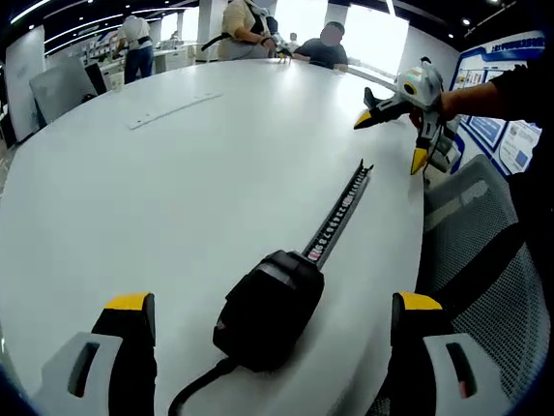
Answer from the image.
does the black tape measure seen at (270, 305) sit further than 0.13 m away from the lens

nope

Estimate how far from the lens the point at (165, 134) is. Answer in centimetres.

35.4 cm, roughly.

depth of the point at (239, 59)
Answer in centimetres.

The point at (239, 59) sits about 121.3 cm away.

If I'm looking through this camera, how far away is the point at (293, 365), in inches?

It's about 5.5 in away.

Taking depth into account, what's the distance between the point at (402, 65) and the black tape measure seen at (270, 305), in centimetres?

About 547.2 cm apart.

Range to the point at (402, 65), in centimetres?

It's 324.0 cm away.

